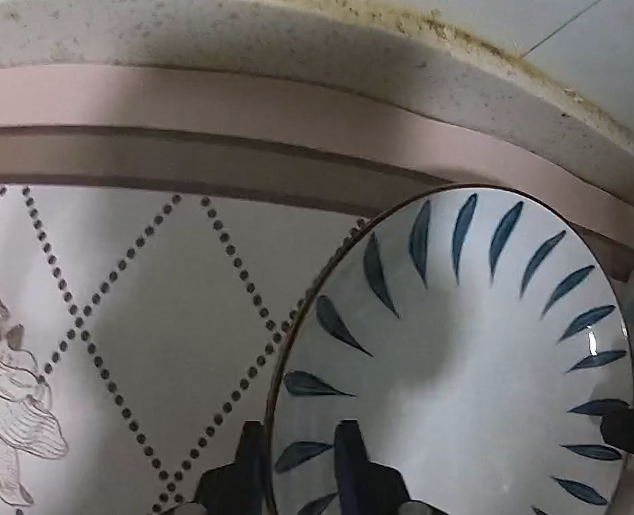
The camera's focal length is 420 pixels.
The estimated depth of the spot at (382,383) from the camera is 0.160 metres.
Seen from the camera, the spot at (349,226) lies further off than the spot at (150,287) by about 0.030 metres.
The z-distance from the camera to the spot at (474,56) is 0.180 metres.
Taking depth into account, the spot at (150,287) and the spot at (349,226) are 0.087 metres apart.
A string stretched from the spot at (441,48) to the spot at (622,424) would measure 0.189 metres.
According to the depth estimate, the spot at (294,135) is 0.183 metres from the camera.
